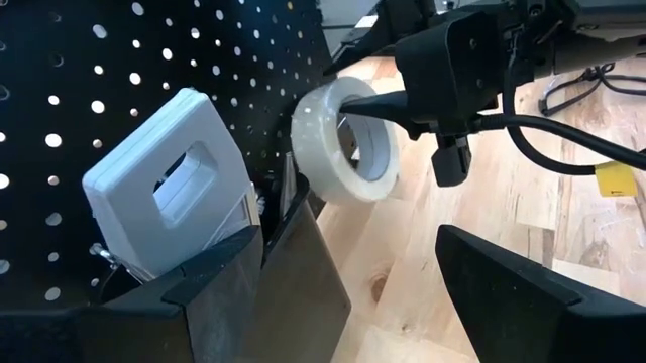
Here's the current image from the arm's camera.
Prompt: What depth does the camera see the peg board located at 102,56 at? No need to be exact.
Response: 16 cm

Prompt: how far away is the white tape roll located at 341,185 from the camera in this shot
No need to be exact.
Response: 26 cm

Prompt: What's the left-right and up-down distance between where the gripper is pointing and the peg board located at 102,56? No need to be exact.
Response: 12 cm left, 6 cm up

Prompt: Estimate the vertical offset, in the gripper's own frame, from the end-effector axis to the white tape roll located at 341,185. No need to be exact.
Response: 3 cm down

